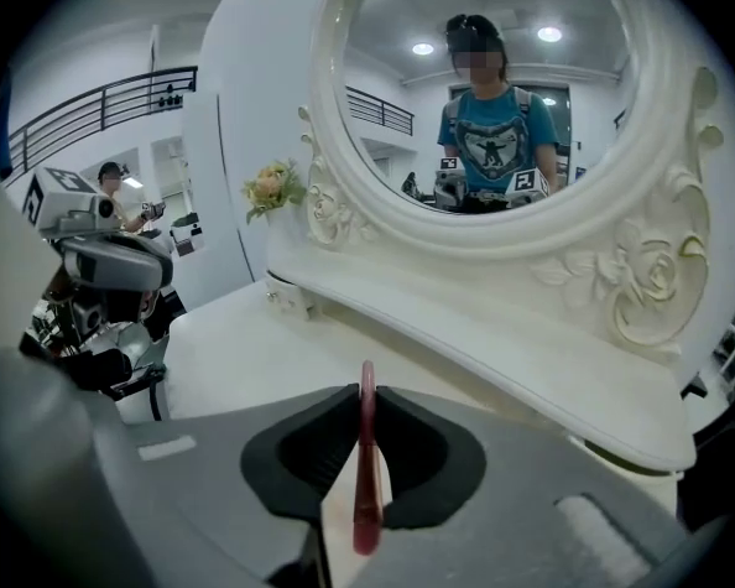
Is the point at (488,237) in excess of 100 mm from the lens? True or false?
True
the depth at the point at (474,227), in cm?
19.2 cm from the camera.
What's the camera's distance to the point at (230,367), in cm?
The depth is 25.4 cm.
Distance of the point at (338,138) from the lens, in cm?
Its depth is about 26.9 cm.
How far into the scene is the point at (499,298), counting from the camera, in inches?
The camera is 8.1 in from the point at (499,298).
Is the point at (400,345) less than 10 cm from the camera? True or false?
False
